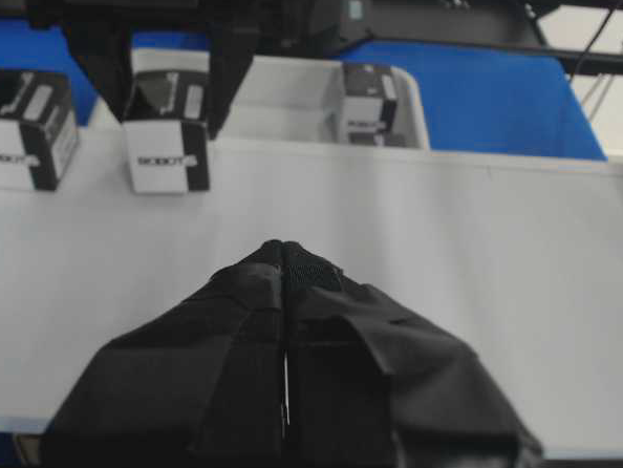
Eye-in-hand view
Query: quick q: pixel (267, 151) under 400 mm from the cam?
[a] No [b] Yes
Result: [a] No
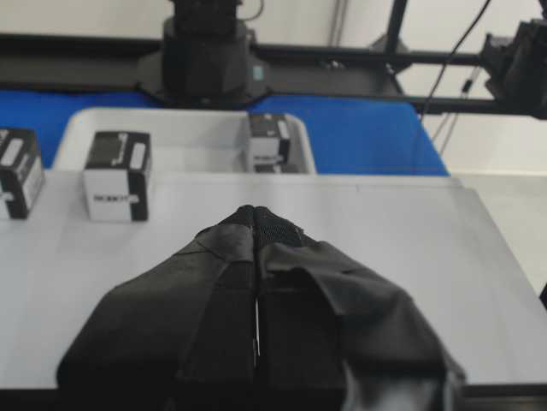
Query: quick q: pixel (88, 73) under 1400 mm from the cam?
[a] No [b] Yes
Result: [b] Yes
